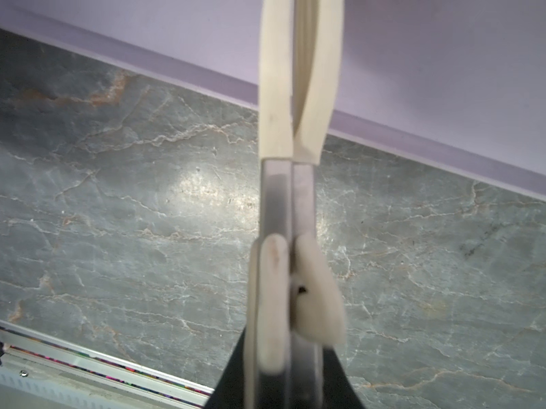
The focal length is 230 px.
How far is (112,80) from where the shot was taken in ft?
0.459

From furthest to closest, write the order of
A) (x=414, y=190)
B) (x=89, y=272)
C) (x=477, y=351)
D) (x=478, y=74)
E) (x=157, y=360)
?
1. (x=157, y=360)
2. (x=89, y=272)
3. (x=477, y=351)
4. (x=414, y=190)
5. (x=478, y=74)

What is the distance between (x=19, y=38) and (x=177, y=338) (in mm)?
243

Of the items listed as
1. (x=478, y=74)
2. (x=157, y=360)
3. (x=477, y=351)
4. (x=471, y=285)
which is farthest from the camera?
(x=157, y=360)

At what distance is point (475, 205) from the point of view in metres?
0.136

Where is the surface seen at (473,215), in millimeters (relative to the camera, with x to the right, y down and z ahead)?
(126, 6, 139)

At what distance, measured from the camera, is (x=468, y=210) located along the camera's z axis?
0.138 meters

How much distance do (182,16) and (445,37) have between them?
0.429ft

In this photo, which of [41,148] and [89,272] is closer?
[41,148]

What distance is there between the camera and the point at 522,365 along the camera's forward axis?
0.184 meters

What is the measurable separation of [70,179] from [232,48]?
15.0 centimetres

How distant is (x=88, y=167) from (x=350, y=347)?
248mm

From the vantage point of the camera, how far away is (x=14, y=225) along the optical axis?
0.666 feet

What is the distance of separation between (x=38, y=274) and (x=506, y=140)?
0.373m

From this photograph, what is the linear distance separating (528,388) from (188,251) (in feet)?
1.017

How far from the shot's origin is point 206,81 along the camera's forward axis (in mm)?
124

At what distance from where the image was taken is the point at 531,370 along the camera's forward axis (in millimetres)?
185

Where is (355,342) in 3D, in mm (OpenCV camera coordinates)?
(72, 112, 200)

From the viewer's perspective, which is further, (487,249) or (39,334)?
(39,334)

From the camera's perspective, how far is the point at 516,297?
159 millimetres

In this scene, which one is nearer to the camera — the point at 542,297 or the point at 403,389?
the point at 542,297

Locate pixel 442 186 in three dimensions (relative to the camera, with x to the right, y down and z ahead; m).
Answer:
(0.103, -0.010, 0.135)

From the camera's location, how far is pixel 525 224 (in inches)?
5.36
